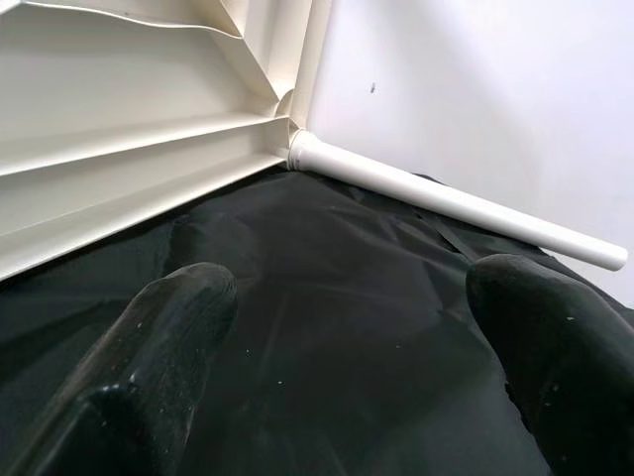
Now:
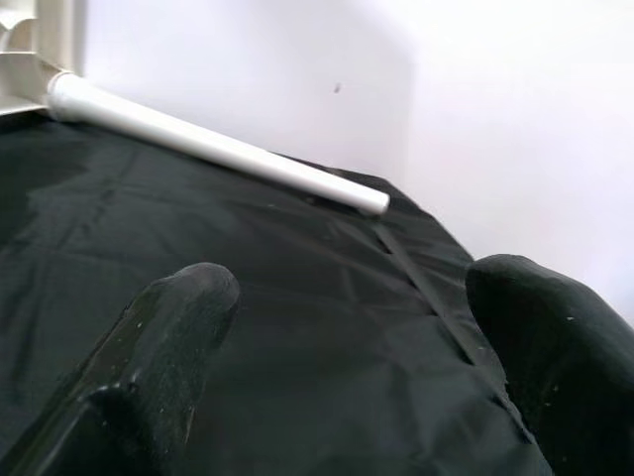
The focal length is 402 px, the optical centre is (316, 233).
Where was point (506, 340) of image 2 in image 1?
on the gripper
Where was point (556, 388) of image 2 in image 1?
on the gripper
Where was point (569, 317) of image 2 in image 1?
on the gripper
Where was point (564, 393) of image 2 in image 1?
on the gripper
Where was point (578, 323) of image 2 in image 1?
on the gripper
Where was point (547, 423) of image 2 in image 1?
on the gripper
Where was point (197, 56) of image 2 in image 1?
hidden
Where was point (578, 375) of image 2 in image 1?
on the gripper
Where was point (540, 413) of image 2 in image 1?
on the gripper
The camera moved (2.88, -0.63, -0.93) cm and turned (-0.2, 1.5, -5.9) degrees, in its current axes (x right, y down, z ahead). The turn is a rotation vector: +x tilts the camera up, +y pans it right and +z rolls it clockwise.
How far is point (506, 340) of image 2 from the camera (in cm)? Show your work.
Match in image 1: it moves with the camera, so can't triangulate
Estimated depth ≈ 8.4 cm
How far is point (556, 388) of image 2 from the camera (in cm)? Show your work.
Match in image 1: it moves with the camera, so can't triangulate
Estimated depth ≈ 6.8 cm
